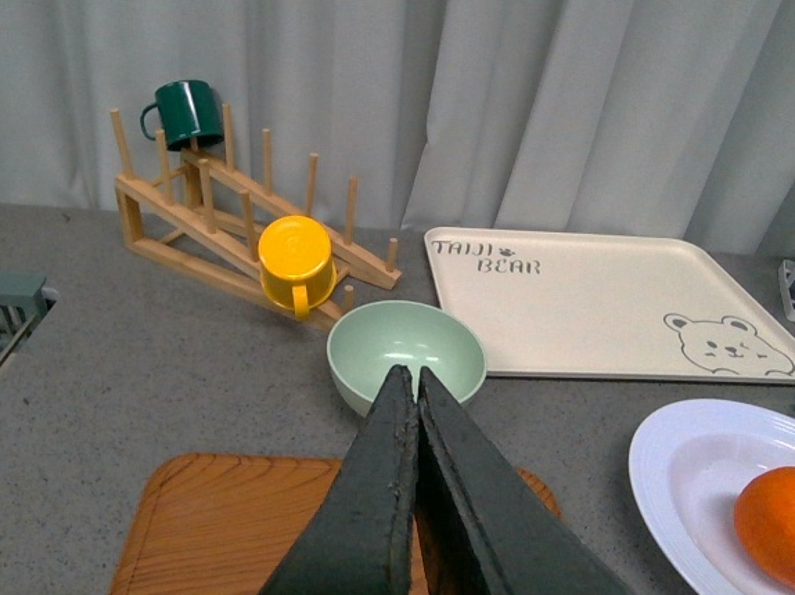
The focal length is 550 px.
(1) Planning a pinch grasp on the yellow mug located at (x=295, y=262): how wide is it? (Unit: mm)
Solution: It's about 68 mm across.
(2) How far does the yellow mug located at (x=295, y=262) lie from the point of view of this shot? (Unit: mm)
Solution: 494 mm from the camera.
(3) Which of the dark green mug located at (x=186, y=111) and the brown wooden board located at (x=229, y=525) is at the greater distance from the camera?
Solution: Probably the dark green mug.
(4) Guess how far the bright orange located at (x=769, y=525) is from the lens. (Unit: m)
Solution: I'd say 0.360 m.
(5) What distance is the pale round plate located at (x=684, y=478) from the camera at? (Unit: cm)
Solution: 43.0 cm.
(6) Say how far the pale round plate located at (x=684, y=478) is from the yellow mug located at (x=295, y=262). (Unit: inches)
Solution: About 14.2 in.
